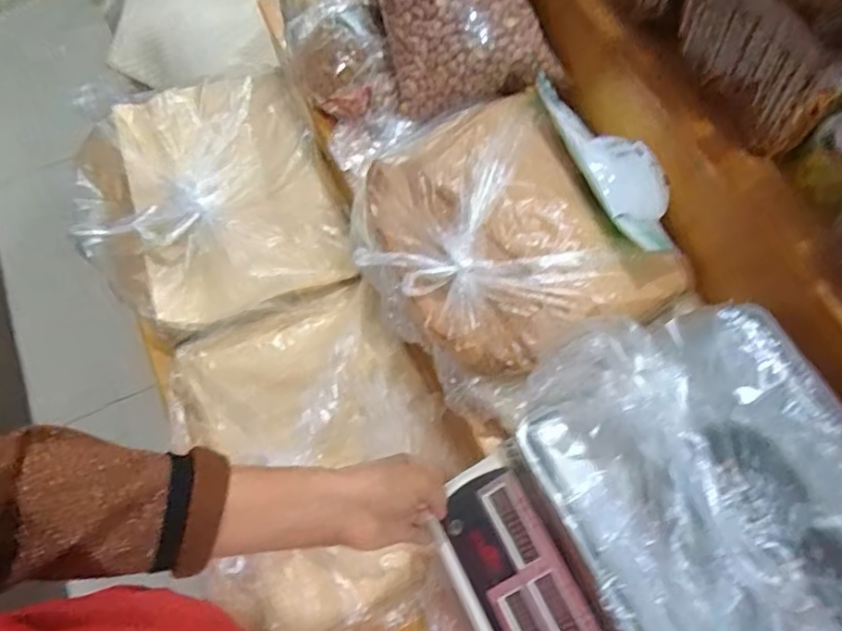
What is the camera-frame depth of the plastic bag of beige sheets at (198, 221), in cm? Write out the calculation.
Opposite edges: (80, 246), (323, 158)
Physical size parallel to the image plane: about 35.9 cm
Apparent size = sqrt((323 - 80)^2 + (246 - 158)^2) = 258 px
Focal length: about 590 px
Depth = focal length * physical size / apparent size = 590 * 35.9 / 258 = 82.1 cm
